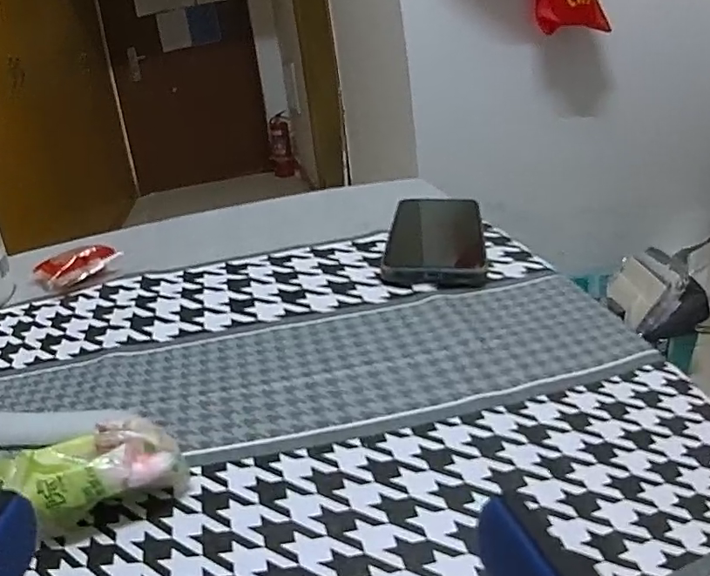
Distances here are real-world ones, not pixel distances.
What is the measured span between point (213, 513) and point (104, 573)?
0.052 m

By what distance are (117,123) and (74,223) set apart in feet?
4.916

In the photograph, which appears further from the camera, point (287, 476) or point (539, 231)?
point (539, 231)

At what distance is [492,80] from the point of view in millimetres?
1339

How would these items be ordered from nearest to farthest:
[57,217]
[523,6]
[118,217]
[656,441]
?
[656,441] → [523,6] → [57,217] → [118,217]

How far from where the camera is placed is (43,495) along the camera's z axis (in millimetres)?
171

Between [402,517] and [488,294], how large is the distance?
0.649 feet

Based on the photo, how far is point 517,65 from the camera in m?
1.336

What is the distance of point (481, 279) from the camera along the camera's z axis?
367 mm

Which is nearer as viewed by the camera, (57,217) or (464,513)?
(464,513)

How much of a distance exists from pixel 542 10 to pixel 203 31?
9.491 ft

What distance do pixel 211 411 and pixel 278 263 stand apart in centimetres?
18.8

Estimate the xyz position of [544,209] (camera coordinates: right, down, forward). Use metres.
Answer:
(0.576, -0.243, 1.535)

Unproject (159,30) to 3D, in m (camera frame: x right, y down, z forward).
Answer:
(-1.301, -1.892, 3.327)

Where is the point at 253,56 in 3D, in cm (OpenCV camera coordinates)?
(-67.3, -169.3, 357.7)

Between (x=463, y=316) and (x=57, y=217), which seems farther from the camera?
(x=57, y=217)

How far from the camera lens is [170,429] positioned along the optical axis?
250 mm

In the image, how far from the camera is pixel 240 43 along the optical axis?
3515mm

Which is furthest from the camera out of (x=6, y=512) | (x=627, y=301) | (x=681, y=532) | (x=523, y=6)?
(x=627, y=301)

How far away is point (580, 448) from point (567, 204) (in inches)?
58.10

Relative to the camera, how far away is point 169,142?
12.099ft

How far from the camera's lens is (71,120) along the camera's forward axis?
94.00 inches

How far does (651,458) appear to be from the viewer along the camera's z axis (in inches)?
8.23
